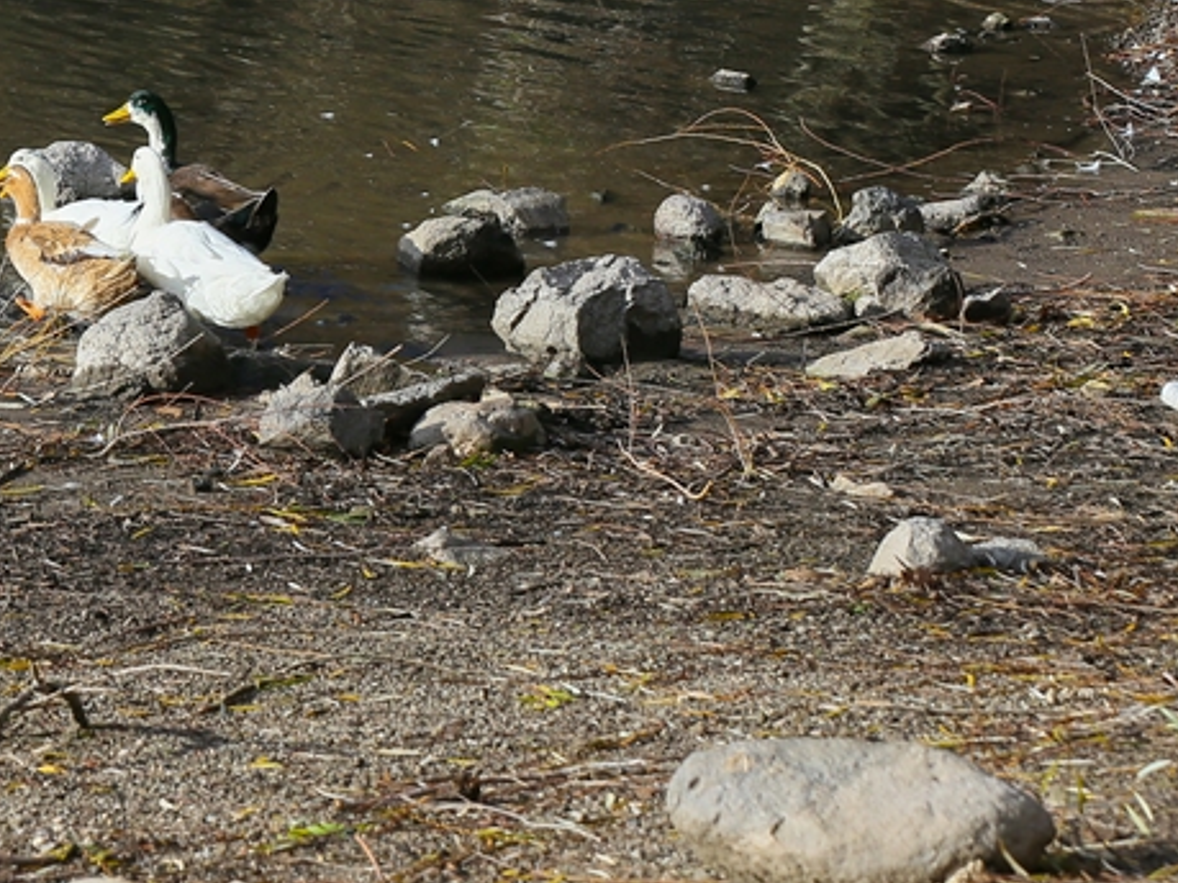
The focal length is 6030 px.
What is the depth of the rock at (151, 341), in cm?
1546.9
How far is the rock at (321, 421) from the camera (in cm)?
1426.6
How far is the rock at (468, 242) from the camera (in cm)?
1843.7
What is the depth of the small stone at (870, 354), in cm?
1550.8
